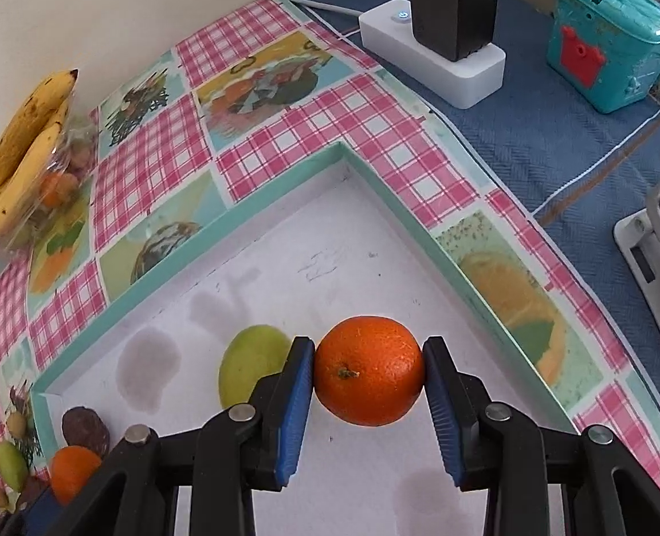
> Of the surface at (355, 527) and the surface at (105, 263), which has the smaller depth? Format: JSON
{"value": "surface at (355, 527)"}
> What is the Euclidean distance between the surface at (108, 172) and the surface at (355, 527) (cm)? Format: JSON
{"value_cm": 33.7}
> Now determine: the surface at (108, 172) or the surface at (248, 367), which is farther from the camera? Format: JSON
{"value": "surface at (108, 172)"}
